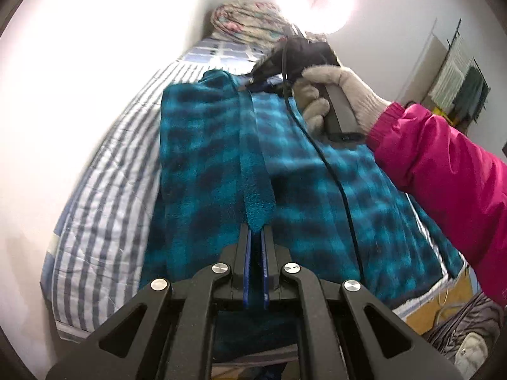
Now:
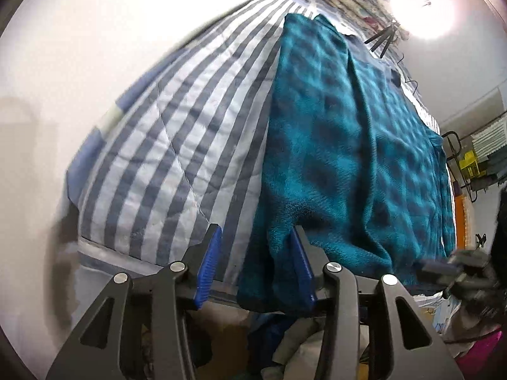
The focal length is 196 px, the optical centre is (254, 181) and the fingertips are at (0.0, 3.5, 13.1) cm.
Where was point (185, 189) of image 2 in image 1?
[98, 285]
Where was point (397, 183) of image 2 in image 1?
[314, 212]
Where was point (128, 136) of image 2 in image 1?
[62, 257]
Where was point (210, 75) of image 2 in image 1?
[101, 193]
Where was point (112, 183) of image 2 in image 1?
[61, 287]
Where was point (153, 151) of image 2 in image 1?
[76, 264]
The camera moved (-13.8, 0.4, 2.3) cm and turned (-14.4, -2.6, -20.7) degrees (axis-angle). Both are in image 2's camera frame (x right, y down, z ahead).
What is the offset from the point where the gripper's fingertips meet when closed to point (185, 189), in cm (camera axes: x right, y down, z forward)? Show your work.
Match in image 1: (98, 285)
Lens distortion: too large to triangulate
Depth by eye: about 14.2 cm
Right of the camera: about -5.3 cm
Down from the camera: about 0.6 cm
From the fingertips = (right, down, depth) - fingertips = (-5.3, 0.6, 14.2) - (0.0, 3.5, 13.1) = (-5.3, -2.9, 1.1) cm
Between the fingers? no
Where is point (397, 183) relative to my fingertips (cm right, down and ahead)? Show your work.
Match in image 1: (314, 212)
Lens distortion: too large to triangulate
Depth by eye: about 24.5 cm
Right of the camera: about 22.1 cm
Down from the camera: about 0.3 cm
From the fingertips = (right, down, depth) - fingertips = (22.1, 0.3, 24.5) - (0.0, 3.5, 13.1) = (22.1, -3.2, 11.4) cm
Between the fingers? no
